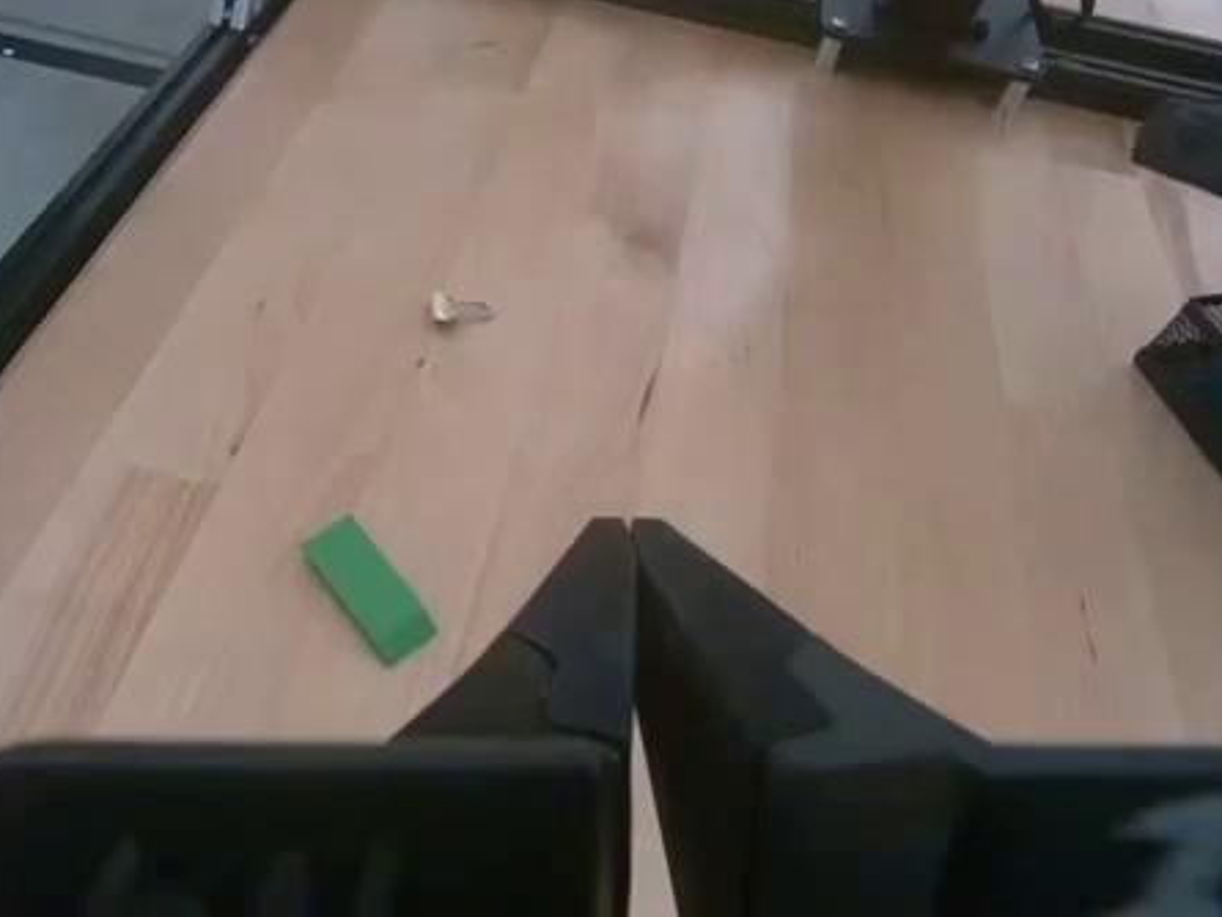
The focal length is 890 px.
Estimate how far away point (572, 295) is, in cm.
37.5
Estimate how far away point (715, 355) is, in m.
0.363
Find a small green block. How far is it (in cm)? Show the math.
Position in the image: (377, 599)
Opposite edges: (325, 530), (414, 648)
Apparent size = sqrt((414 - 325)^2 + (648 - 530)^2) = 148 px
True size ≈ 4.9 cm
Distance from the camera = focal length * true size / apparent size = 890 * 4.9 / 148 = 29.5 cm
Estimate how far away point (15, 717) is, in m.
0.252
